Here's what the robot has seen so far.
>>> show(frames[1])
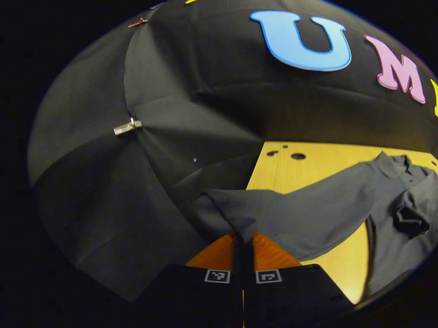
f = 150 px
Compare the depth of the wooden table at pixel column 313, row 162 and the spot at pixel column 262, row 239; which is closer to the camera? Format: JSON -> {"answer": "spot at pixel column 262, row 239"}
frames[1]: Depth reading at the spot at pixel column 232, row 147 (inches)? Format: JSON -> {"answer_in": 22.5}
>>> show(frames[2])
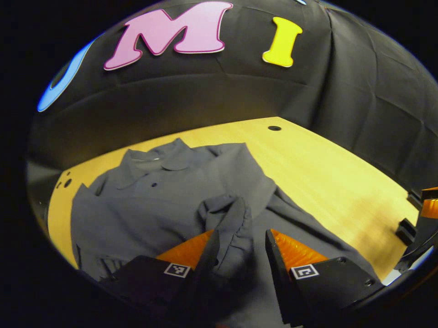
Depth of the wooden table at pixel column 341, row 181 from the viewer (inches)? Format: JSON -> {"answer_in": 9.4}
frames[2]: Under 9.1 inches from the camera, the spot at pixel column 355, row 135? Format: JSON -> {"answer": false}
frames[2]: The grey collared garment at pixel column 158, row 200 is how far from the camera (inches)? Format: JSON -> {"answer_in": 9.4}
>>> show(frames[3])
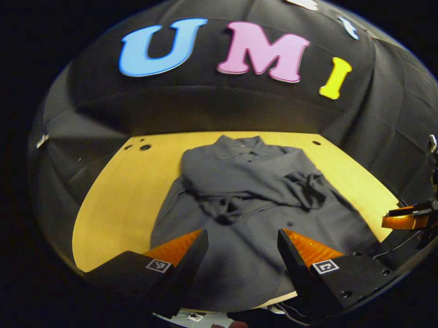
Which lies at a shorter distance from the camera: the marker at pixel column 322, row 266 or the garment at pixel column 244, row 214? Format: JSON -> {"answer": "marker"}
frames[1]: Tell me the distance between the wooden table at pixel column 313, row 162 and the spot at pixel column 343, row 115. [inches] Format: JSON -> {"answer_in": 9.5}
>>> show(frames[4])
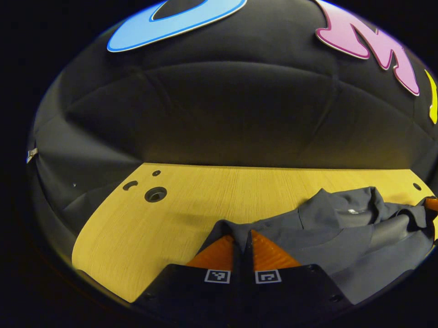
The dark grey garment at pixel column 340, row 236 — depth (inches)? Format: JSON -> {"answer_in": 5.3}
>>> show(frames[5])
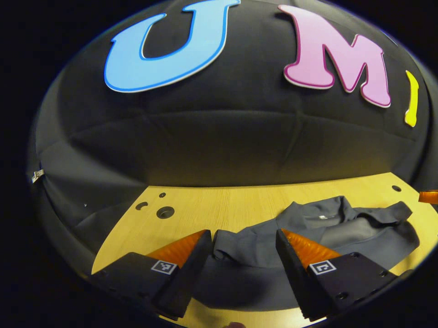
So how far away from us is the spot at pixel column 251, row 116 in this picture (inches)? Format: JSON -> {"answer_in": 10.7}
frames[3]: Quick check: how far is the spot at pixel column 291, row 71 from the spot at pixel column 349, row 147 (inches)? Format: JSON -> {"answer_in": 23.6}
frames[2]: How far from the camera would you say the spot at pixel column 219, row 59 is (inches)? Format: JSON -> {"answer_in": 13.6}
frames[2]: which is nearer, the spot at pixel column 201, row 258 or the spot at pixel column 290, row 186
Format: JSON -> {"answer": "spot at pixel column 201, row 258"}
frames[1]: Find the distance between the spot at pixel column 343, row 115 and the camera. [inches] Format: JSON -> {"answer_in": 13.6}
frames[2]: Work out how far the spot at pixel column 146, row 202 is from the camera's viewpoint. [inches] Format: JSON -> {"answer_in": 9.2}
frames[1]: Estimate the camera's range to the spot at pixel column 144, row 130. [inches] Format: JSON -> {"answer_in": 17.3}
